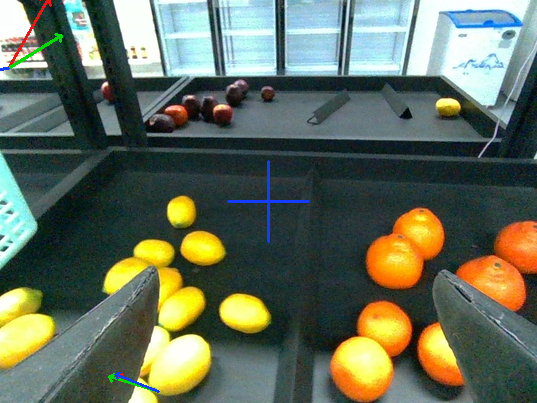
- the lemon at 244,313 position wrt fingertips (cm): left 4.6 / down 32.6 / forward 28.3
